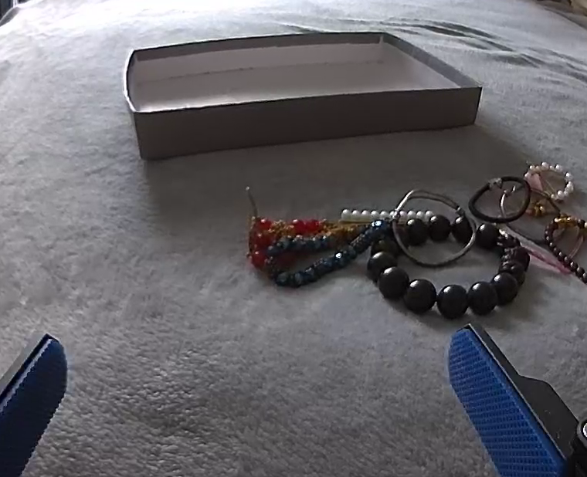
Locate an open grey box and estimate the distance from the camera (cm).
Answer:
(304, 121), 34.7 cm

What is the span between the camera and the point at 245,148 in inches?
13.57

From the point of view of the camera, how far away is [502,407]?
0.281 ft

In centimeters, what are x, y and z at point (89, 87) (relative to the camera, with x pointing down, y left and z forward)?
(-16.1, 21.9, 46.0)

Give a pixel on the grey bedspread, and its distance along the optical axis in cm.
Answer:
(27, 234), 25.1 cm

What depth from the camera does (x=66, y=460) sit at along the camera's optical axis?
138 mm

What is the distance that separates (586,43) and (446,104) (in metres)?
0.69

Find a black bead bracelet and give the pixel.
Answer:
(451, 279)

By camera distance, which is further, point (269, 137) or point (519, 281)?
point (269, 137)

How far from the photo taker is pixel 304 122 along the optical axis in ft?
1.14

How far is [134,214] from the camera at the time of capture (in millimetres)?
273

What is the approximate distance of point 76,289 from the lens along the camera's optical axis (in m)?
0.21

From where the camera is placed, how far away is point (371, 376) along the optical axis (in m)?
0.17

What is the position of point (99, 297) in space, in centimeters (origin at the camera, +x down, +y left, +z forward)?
(2.9, 9.0, 20.9)

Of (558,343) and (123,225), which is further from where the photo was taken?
(123,225)

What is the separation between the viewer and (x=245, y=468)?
143 mm

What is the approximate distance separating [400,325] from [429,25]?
24.74 inches

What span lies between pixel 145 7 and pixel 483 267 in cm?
82.3

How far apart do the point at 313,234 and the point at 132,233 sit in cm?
10.1

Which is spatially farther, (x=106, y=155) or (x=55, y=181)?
(x=106, y=155)
